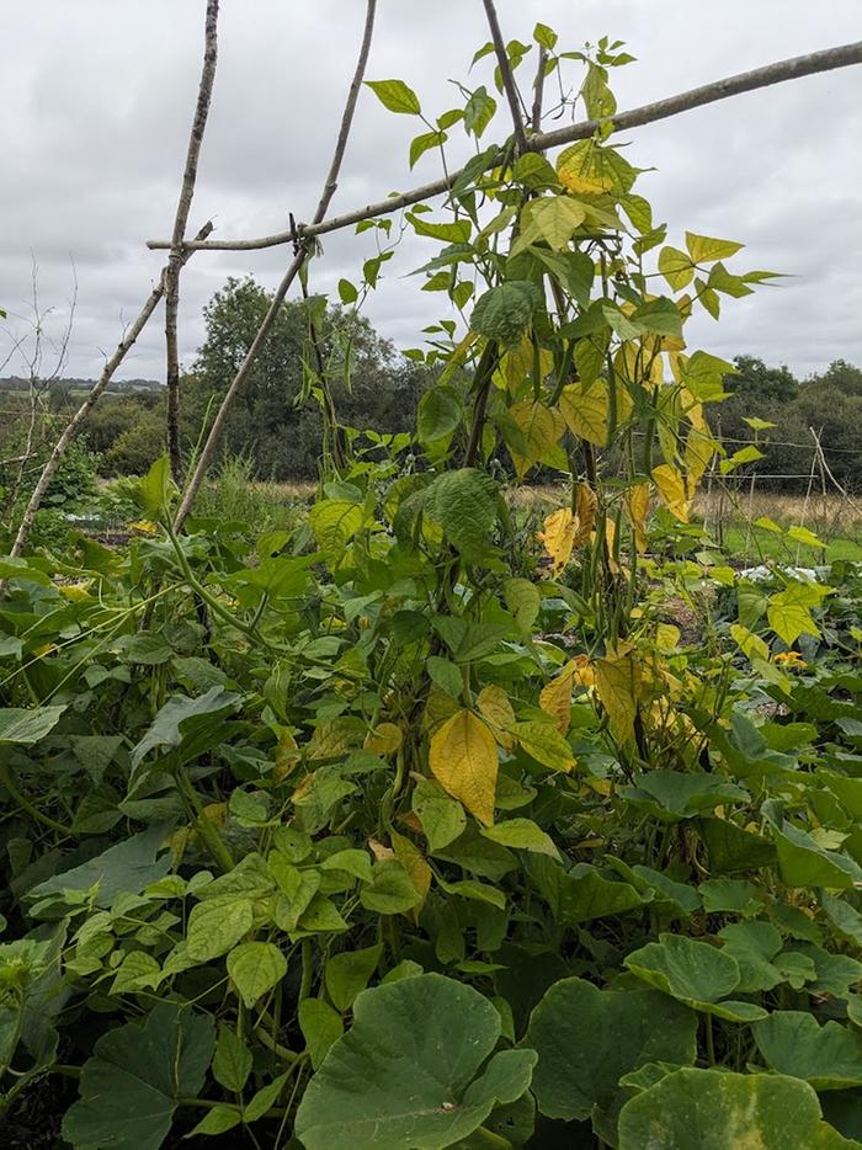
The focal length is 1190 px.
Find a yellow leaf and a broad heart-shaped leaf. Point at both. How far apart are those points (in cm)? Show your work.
Yellow leaf: at (466, 763), depth ≈ 146.4 cm
Broad heart-shaped leaf: at (601, 1043), depth ≈ 137.4 cm
Offset across the image ≈ 34.5 cm
Depth offset = 146.4 - 137.4 = 9.0 cm
Distance = sqrt(offset across the image^2 + depth offset^2) = sqrt(34.5^2 + 9.0^2) = 35.7 cm
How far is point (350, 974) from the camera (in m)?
1.468
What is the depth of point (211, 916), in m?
1.385
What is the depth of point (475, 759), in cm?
146.6
